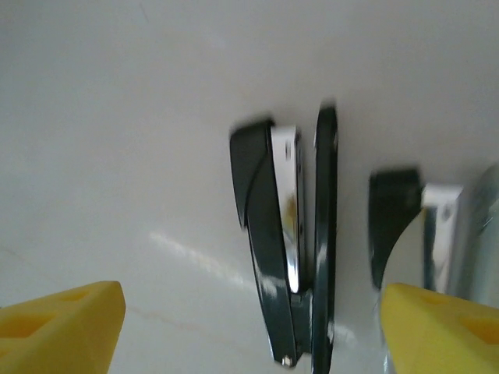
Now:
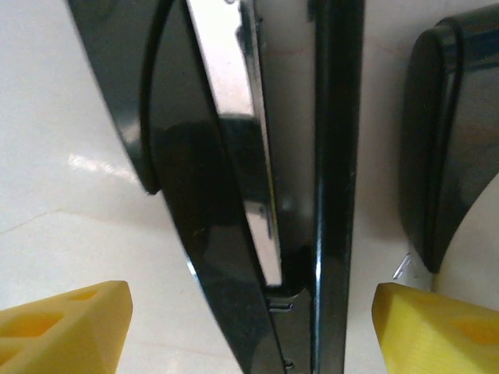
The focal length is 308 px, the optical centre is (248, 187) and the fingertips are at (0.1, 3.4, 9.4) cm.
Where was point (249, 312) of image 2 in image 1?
[279, 304]
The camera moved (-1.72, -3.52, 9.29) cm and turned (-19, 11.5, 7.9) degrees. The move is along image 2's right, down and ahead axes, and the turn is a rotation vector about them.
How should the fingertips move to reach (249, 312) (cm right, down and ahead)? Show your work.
Same point in image 1: (279, 304)
Lens distortion: small
With the camera's turn undone = (279, 304) rotated by (19, -11.5, -7.9) degrees = (225, 196)
Disparity in y = 196 − 312 = -116 px
Pixels from centre = 196 − 187 = 9 px
Depth = (focal length × move down − pixels from centre × move ahead) ÷ disparity = (308 × (-3.52) − 9 × 9.29) ÷ (-116) = (-1084.16 − 83.61) ÷ (-116) = -1167.77 ÷ (-116) = 10.1 cm
Right of the camera = (x − centre x) × depth ÷ focal length = (249 − 248) × 10.1 ÷ 308 = 0.0 cm
Down from the camera = (y − centre y) × depth ÷ focal length = (312 − 187) × 10.1 ÷ 308 = 4.1 cm
Offset = (right, down, depth) − fingertips = (0.0, 4.1, 10.1) − (0.1, 3.4, 9.4) = (-0.1, 0.7, 0.7) cm
Between the fingers? yes
